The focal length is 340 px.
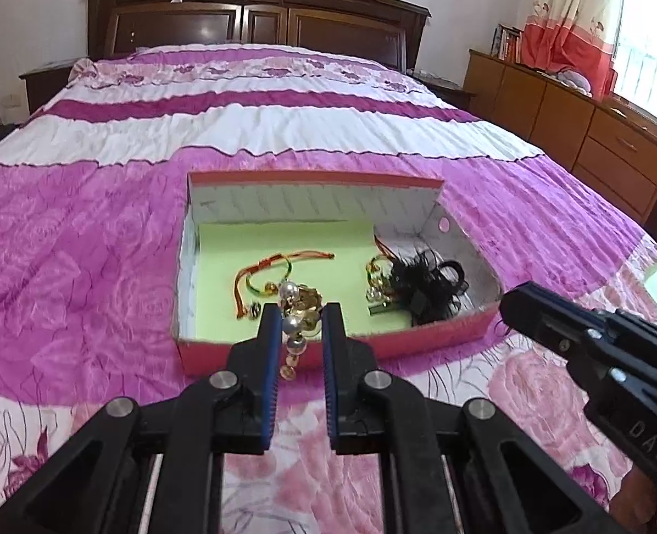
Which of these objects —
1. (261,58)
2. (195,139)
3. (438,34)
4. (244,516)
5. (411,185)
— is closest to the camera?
(244,516)

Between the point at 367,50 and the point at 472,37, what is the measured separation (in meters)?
0.940

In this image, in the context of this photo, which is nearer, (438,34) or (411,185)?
(411,185)

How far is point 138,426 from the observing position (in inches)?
2.49

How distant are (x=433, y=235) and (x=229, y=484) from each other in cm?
33.0

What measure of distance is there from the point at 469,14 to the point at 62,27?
2659 millimetres

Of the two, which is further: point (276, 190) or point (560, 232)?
point (560, 232)

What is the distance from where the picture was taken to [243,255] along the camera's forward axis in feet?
1.093

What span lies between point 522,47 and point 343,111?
74.40 inches

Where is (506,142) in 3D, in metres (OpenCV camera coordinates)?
(0.552, -0.362, 0.879)

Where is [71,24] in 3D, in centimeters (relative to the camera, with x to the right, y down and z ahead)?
(-143.1, -133.3, 110.0)

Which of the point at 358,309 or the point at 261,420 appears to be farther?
the point at 358,309

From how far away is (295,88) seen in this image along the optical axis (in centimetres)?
92.8

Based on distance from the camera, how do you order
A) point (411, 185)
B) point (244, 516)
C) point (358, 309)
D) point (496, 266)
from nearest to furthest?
1. point (244, 516)
2. point (358, 309)
3. point (411, 185)
4. point (496, 266)

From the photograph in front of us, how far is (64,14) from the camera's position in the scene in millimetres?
1032

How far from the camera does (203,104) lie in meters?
0.717

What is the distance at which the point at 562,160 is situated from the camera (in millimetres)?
1451

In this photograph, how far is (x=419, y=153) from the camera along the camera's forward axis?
65.9cm

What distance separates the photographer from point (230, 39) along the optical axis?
141.3 cm

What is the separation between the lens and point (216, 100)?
0.736 m

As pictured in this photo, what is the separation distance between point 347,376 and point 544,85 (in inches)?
83.93

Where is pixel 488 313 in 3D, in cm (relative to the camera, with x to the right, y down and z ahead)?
(13.9, 4.3, 27.0)

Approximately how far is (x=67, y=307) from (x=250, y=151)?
0.377 m
